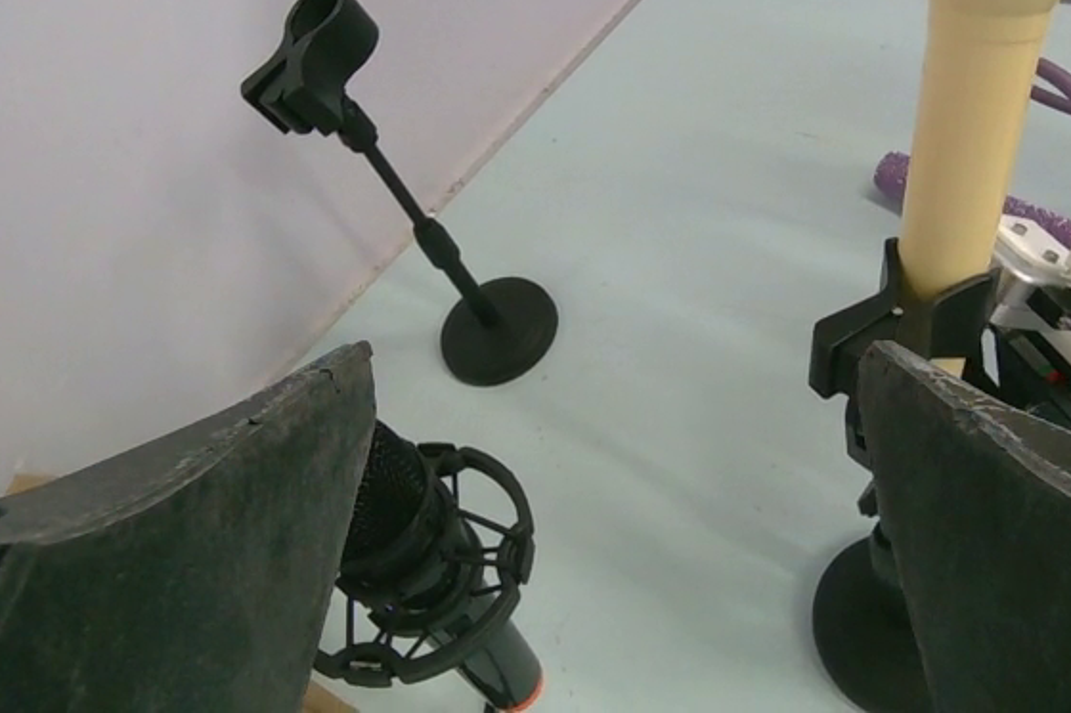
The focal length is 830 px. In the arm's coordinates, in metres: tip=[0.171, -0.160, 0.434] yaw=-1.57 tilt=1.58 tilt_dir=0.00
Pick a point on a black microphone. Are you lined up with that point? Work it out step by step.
Black microphone: pixel (423, 564)
Where the gripper would land if lowered straight down: below the picture
Gap right in the picture ≈ -0.120 m
Gap up in the picture ≈ 0.025 m
Picture right, in the arm's axes = (cos(yaw), sin(yaw)) = (cos(-1.57), sin(-1.57)) = (0.001, -1.000)
Picture up, in the arm's axes = (-sin(yaw), cos(yaw)) = (1.000, 0.001)
Move = gap right * picture right + gap up * picture up = -0.120 * (0.001, -1.000) + 0.025 * (1.000, 0.001) = (0.025, 0.120) m
New position = tip + move = (0.171, -0.160) + (0.025, 0.120) = (0.196, -0.040) m
Length of the move = sqrt(0.025^2 + 0.120^2) = 0.123 m
Lined up (within 0.02 m)? 0.123 >= 0.02, so no
